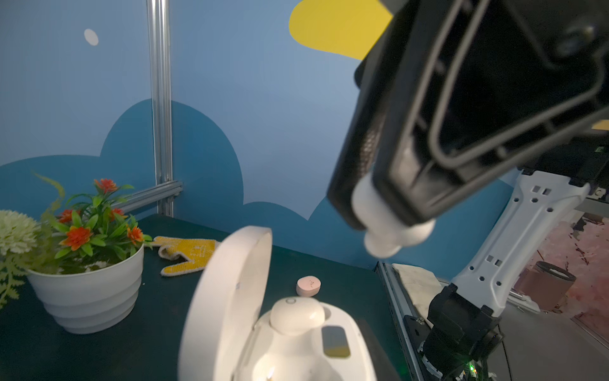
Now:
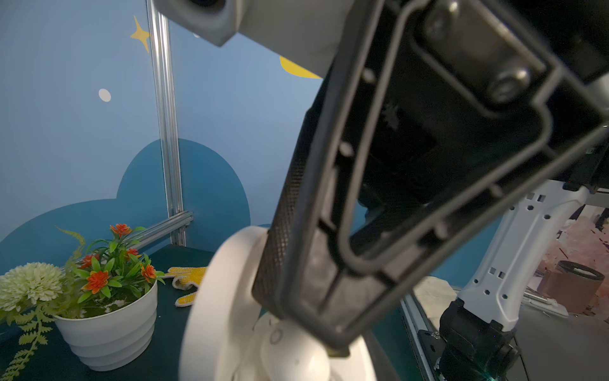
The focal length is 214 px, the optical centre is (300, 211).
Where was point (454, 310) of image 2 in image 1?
[446, 295]
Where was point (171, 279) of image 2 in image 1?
[157, 248]
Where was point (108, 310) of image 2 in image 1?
[89, 270]
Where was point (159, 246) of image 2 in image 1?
[144, 214]
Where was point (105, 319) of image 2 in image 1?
[85, 278]
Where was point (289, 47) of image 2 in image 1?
moved
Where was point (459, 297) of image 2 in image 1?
[452, 283]
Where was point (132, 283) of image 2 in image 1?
[117, 243]
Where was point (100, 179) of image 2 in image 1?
[82, 133]
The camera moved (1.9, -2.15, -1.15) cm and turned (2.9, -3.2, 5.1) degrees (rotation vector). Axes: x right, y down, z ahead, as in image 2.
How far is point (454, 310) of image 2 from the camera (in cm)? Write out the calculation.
In image 1: (446, 295)
Lens distortion: small, but non-square pixels can throw off triangulation
Depth ≈ 34.9 cm
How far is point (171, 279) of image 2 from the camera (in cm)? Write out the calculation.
In image 1: (157, 248)
Lens distortion: small
Without the rotation = (157, 248) rotated by (-2.9, 3.2, -5.1) degrees = (176, 270)
Shift in y = 270 - 279 = -9 px, too small to triangulate
Depth ≈ 55.4 cm
